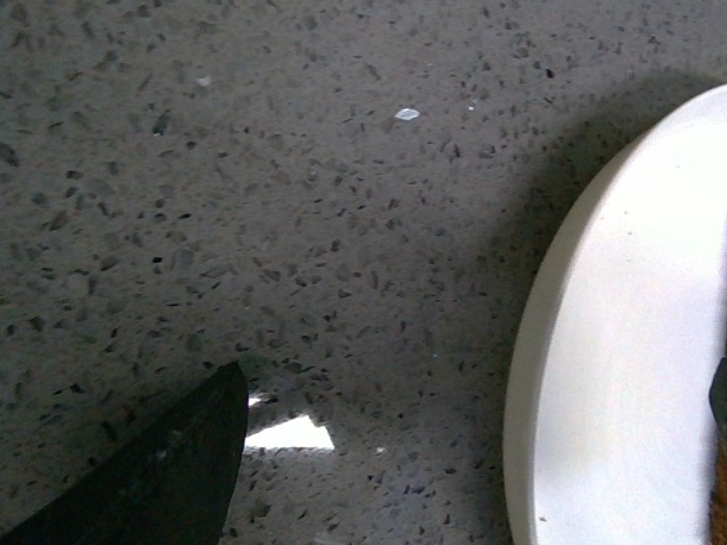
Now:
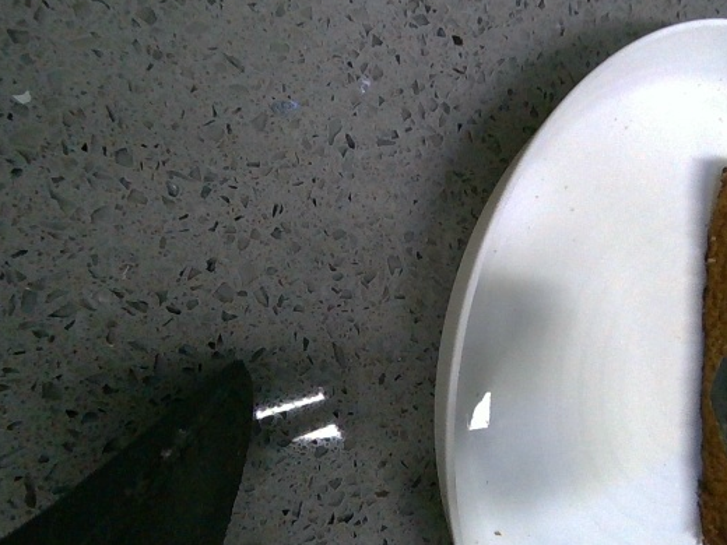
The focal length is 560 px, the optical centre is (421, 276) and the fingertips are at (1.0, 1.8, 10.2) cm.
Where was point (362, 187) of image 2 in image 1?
[463, 193]
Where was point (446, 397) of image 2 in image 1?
[535, 377]
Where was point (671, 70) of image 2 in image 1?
[724, 121]
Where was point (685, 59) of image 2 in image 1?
out of view
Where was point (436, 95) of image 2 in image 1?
[529, 120]
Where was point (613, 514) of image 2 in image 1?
[638, 516]
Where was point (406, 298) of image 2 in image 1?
[487, 295]
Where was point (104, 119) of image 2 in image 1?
[265, 107]
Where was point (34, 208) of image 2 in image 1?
[200, 178]
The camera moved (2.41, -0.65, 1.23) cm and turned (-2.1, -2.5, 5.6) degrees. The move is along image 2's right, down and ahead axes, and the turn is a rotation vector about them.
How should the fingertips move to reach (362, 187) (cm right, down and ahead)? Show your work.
In image 1: (463, 193)
Lens distortion: small
Without the rotation = (463, 193) rotated by (2.1, 2.5, -5.6) degrees = (479, 167)
Parallax in x = 479 − 362 = 117 px
Pixels from centre = 479 − 421 = 58 px
Depth = (focal length × move right − pixels from centre × move ahead) / parallax = (560 × 2.41 − 58 × 1.23) / 117 = (1349.6 − 71.34) / 117 = 1278.26 / 117 = 10.9 cm
Right of the camera = (x − centre x) × depth / focal length = (362 − 421) × 10.9 / 560 = -1.1 cm
Down from the camera = (y − centre y) × depth / focal length = (187 − 276) × 10.9 / 560 = -1.7 cm
Offset = (right, down, depth) − fingertips = (-1.1, -1.7, 10.9) − (1.0, 1.8, 10.2) = (-2.1, -3.5, 0.7) cm
Is that point where the fingertips would close? no
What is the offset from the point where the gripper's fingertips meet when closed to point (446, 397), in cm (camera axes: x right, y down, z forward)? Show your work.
In image 1: (535, 377)
Lens distortion: small
Without the rotation = (535, 377) rotated by (2.1, 2.5, -5.6) degrees = (568, 344)
Parallax in x = 568 − 446 = 122 px
Pixels from centre = 568 − 421 = 147 px
Depth = (focal length × move right − pixels from centre × move ahead) / parallax = (560 × 2.41 − 147 × 1.23) / 122 = (1349.6 − 180.81) / 122 = 1168.79 / 122 = 9.6 cm
Right of the camera = (x − centre x) × depth / focal length = (446 − 421) × 9.6 / 560 = 0.4 cm
Down from the camera = (y − centre y) × depth / focal length = (397 − 276) × 9.6 / 560 = 2.1 cm
Offset = (right, down, depth) − fingertips = (0.4, 2.1, 9.6) − (1.0, 1.8, 10.2) = (-0.6, 0.3, -0.6) cm
Is that point where the fingertips would close? yes
